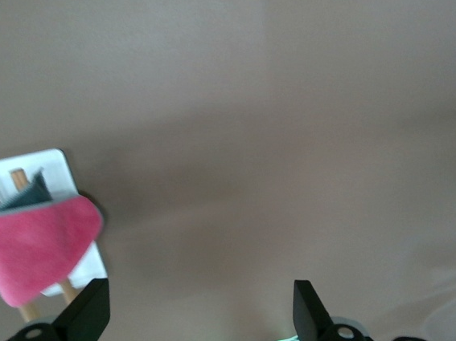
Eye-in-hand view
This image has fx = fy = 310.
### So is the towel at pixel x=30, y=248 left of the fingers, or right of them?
left

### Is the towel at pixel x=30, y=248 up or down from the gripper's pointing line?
down

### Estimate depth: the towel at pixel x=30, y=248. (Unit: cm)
39.2 cm

